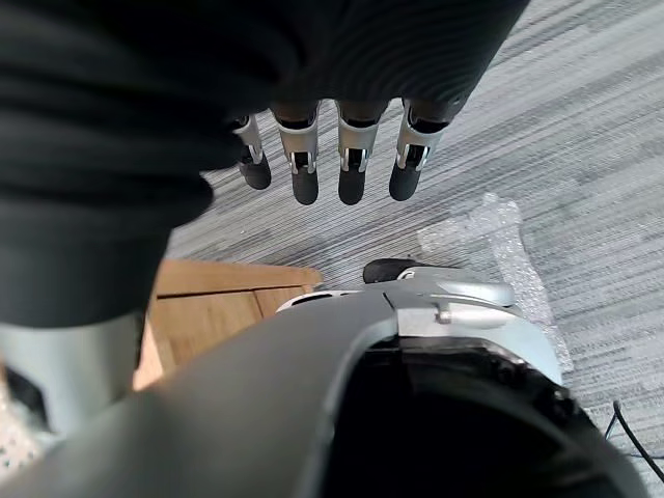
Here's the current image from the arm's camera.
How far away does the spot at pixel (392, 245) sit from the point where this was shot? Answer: 63.4cm.
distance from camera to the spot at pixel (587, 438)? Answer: 7.1cm.
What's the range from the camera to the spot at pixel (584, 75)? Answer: 53.8cm.
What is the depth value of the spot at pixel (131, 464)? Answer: 6.4cm.
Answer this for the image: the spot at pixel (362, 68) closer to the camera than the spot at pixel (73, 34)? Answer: No.
